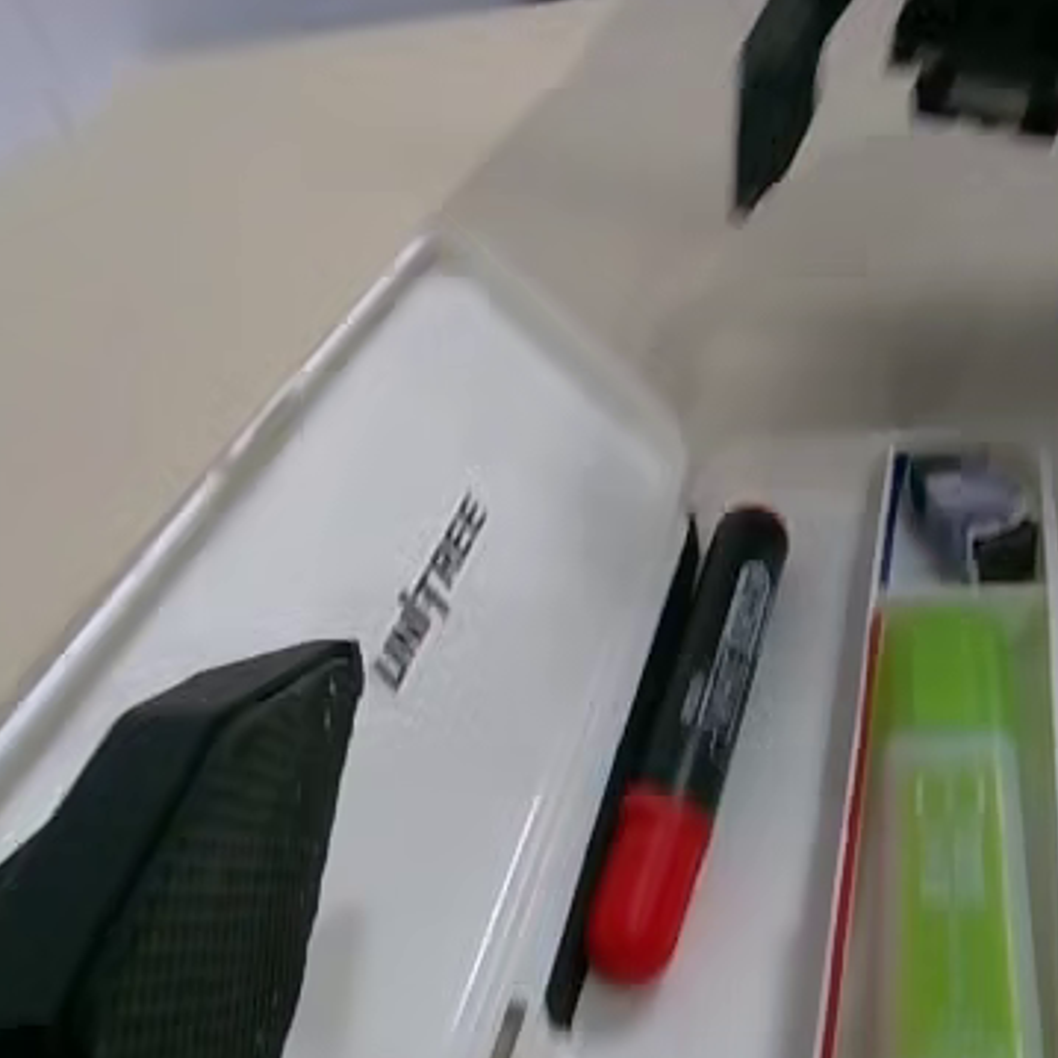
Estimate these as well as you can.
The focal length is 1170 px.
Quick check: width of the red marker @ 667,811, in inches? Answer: The real-world width of the red marker @ 667,811 is close to 0.6 in.
